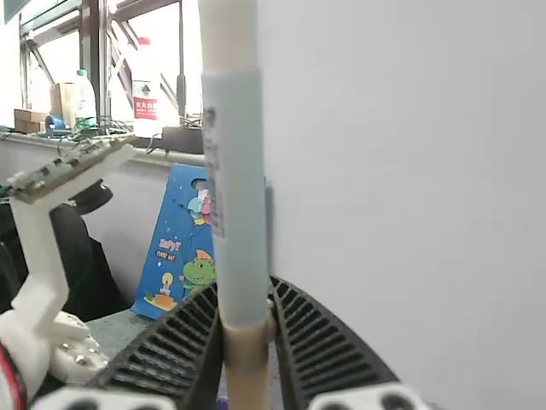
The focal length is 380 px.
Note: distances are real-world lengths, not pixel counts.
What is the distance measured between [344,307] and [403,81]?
1.021 feet

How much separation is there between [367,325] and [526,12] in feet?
1.32

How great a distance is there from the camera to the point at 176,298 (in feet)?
2.02

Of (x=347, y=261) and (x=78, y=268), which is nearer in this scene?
(x=347, y=261)

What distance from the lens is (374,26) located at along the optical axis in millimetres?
496

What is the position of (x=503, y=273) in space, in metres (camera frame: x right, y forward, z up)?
(0.238, 0.415, -0.073)

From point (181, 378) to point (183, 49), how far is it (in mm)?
1011

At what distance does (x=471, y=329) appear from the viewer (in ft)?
1.44

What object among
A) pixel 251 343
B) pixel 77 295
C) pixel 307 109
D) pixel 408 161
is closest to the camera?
pixel 251 343

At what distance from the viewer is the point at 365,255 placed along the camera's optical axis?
52.3 cm

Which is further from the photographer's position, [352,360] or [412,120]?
[412,120]

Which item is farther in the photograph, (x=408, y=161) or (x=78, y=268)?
(x=78, y=268)

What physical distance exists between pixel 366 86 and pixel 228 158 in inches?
18.29

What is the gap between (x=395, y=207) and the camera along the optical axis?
0.49 m

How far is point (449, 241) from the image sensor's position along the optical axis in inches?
17.76

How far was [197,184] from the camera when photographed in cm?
65.8

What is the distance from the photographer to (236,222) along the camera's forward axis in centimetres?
9.4

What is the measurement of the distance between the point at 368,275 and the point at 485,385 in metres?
0.18

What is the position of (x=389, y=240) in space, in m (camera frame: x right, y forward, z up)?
(0.140, 0.500, -0.045)

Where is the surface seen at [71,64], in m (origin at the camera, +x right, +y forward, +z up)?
(-0.838, 1.539, 0.562)

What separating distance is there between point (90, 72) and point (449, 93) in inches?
51.49

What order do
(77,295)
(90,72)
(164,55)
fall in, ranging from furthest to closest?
1. (90,72)
2. (164,55)
3. (77,295)

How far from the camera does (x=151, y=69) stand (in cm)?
104.8
